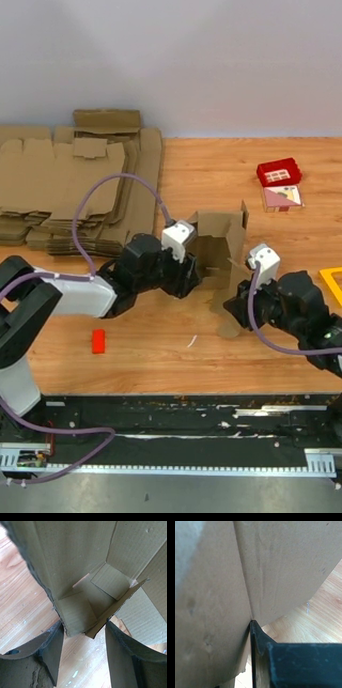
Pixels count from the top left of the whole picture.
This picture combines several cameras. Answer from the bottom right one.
Seen from the camera, the box seen at <219, 590> lies at a depth of 6.2 cm.
The distance between the lens and the spot at pixel <263, 645> is 8.2 cm.
Of the spot at pixel <266, 603> and the spot at pixel <298, 604>, the one sitting further away is the spot at pixel <298, 604>.
A straight line from the box seen at <219, 590> to the spot at pixel <315, 553> would be 8.9 cm long.
Relative to the spot at pixel <263, 568>, the spot at pixel <338, 547> is further back by 4.9 cm.
